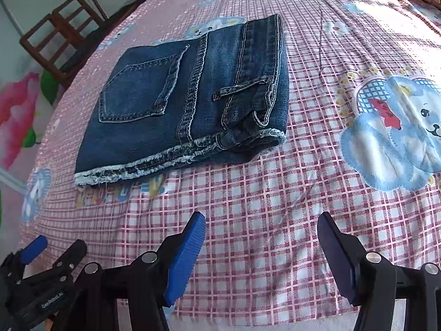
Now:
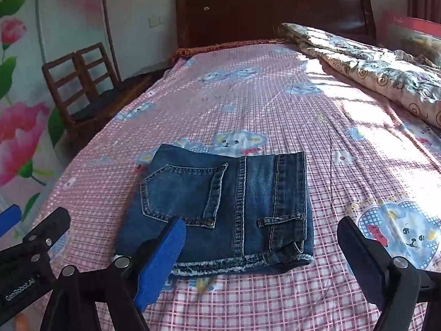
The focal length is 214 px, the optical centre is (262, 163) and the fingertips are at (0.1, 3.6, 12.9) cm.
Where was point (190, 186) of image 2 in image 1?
[150, 79]
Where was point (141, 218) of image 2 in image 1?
[98, 127]
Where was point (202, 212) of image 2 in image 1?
[155, 100]
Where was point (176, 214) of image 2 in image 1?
[131, 111]
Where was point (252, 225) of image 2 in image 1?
[207, 100]
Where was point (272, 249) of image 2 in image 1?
[225, 126]
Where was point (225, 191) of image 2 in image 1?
[182, 72]
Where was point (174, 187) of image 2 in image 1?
[133, 86]
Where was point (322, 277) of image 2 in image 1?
[304, 167]
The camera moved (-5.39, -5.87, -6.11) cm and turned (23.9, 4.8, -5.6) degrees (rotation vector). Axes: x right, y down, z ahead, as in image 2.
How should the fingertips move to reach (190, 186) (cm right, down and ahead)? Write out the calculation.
In image 1: (150, 79)
Lens distortion: too large to triangulate
Depth: about 31.1 cm
Right of the camera: about -10.8 cm
Down from the camera: about 3.6 cm
Offset = (right, down, depth) - fingertips = (-10.8, 3.6, 31.1) - (0.1, 3.6, 12.9) = (-10.9, 0.0, 18.2) cm
Is that point where the fingertips would close? no
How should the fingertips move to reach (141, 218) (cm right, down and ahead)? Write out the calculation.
In image 1: (98, 127)
Lens distortion: too large to triangulate
Depth: about 25.4 cm
Right of the camera: about -16.7 cm
Down from the camera: about 7.7 cm
Offset = (right, down, depth) - fingertips = (-16.7, 7.7, 25.4) - (0.1, 3.6, 12.9) = (-16.8, 4.1, 12.5) cm
Is that point where the fingertips would close? no
